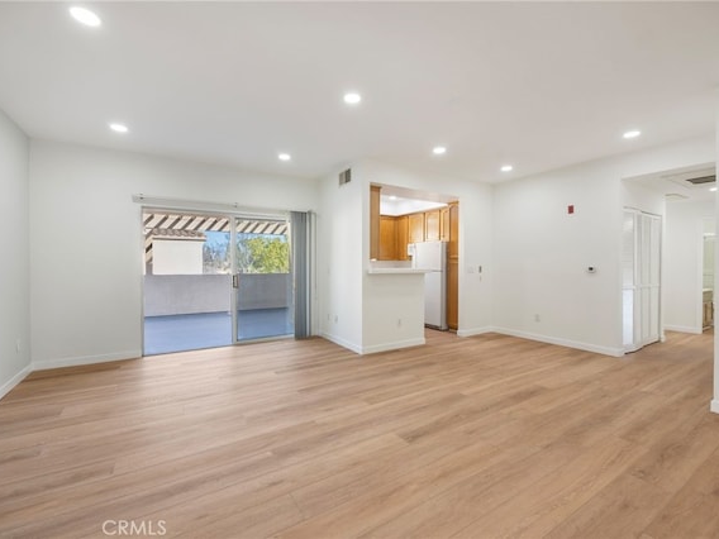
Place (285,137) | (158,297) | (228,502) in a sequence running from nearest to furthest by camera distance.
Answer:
(228,502), (285,137), (158,297)

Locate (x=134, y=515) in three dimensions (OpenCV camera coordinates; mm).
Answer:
(-1108, 1212, 1601)

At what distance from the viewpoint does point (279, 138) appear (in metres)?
3.83

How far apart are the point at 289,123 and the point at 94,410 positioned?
320cm

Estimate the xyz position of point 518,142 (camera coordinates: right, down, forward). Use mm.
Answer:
(1926, -1547, 3960)

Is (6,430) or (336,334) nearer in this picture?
(6,430)

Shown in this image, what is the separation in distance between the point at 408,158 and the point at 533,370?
10.3 feet

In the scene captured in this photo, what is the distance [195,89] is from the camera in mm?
2766

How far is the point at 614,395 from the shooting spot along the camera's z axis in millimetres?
3084

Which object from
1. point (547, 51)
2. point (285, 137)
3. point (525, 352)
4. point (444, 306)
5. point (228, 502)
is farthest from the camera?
point (444, 306)

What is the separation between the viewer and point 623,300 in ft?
14.7

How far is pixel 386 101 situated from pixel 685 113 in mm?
2927

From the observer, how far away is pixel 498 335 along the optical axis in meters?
5.70

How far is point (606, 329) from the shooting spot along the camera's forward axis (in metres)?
4.51

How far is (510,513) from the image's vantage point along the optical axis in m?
1.61

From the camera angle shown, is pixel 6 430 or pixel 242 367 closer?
pixel 6 430

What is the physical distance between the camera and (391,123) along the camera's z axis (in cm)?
342

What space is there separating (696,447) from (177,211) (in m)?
5.86

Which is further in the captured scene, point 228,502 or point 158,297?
point 158,297

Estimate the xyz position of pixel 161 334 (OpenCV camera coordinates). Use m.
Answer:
(-3.57, 1.17, 5.84)

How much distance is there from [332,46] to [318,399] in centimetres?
283

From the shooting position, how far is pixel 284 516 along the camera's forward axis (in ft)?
5.23

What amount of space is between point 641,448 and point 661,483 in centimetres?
41
